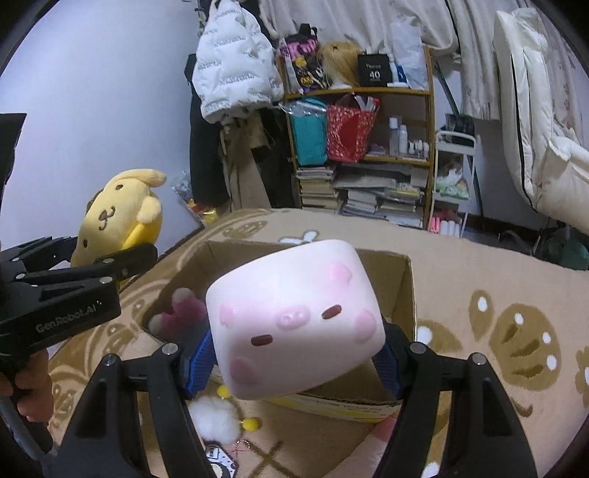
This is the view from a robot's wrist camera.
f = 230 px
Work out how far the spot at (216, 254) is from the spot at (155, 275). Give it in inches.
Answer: About 10.6 inches
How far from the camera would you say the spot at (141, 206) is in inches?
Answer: About 5.0 inches
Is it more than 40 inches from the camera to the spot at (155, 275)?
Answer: Nope
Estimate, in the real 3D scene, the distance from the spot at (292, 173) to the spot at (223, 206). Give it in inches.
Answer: About 16.3 inches
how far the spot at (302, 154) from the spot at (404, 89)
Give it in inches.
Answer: About 22.6 inches
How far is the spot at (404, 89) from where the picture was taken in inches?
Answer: About 27.7 inches
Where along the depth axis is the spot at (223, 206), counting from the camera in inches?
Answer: About 46.3 inches
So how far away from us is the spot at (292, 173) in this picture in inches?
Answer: About 46.4 inches
